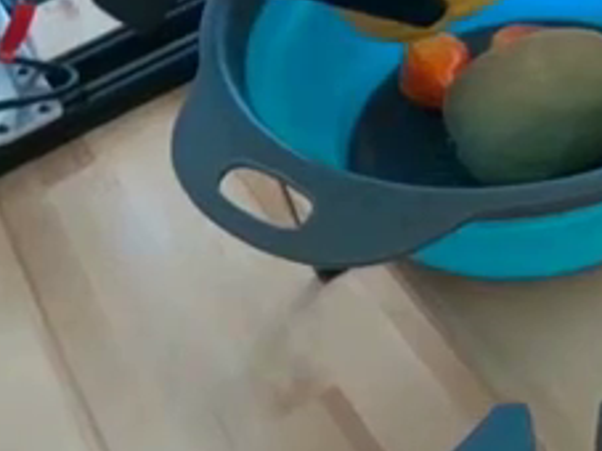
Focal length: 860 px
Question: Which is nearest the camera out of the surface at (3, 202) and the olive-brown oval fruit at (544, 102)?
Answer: It's the olive-brown oval fruit at (544, 102).

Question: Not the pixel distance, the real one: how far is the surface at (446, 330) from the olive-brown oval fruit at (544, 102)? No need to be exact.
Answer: Around 84 mm.

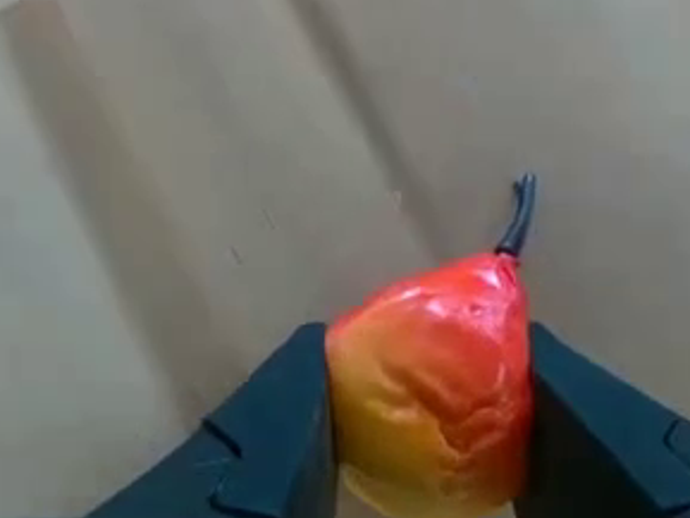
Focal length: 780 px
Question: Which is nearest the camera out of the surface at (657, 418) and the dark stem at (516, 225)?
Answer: It's the surface at (657, 418).

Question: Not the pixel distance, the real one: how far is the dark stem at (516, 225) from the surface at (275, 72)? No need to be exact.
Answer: Around 44 mm.

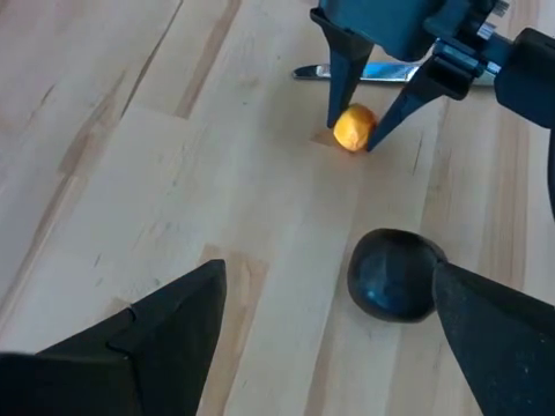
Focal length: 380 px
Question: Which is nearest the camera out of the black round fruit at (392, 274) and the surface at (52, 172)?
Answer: It's the black round fruit at (392, 274).

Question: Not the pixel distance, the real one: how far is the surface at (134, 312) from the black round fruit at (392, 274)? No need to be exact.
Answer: Around 149 mm.

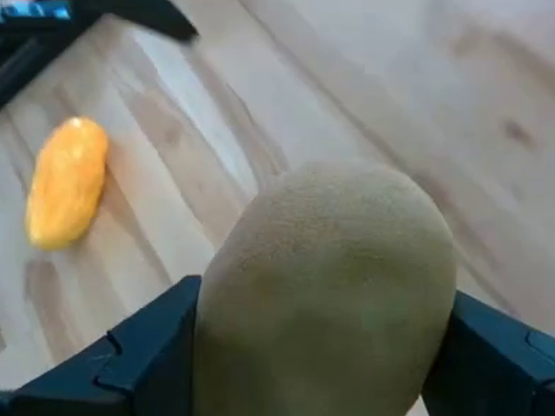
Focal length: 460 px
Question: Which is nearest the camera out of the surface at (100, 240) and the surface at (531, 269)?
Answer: It's the surface at (531, 269).

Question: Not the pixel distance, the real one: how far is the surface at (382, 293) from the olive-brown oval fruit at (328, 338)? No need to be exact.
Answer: Around 12 mm.

